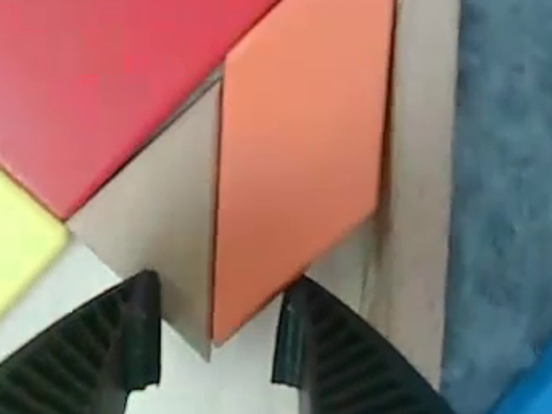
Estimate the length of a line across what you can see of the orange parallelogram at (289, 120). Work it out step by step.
Real size ~ 2.9 cm
Opposite edges: (221, 115), (384, 127)
Size in pixels = sqrt((384 - 221)**2 + (127 - 115)**2) = 163 px
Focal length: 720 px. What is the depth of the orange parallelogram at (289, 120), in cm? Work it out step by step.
Depth = focal length * real size / size in pixels = 720 * 2.9 / 163 = 12.8 cm
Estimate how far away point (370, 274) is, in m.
0.141
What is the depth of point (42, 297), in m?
0.145
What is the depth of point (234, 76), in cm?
12.7
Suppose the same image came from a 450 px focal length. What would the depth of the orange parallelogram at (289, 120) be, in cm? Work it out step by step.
Depth = focal length * real size / size in pixels = 450 * 2.9 / 163 = 8.0 cm
